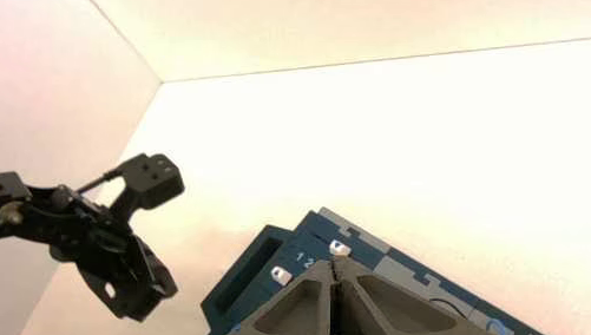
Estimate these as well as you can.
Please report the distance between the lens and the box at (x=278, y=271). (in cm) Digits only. 52.1
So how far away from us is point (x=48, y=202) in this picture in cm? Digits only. 44.4
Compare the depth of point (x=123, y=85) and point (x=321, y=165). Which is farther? point (x=123, y=85)
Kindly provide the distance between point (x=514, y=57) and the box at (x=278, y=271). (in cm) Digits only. 42.7
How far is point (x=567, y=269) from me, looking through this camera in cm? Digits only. 47.9
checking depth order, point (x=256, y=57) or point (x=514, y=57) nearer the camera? point (x=514, y=57)
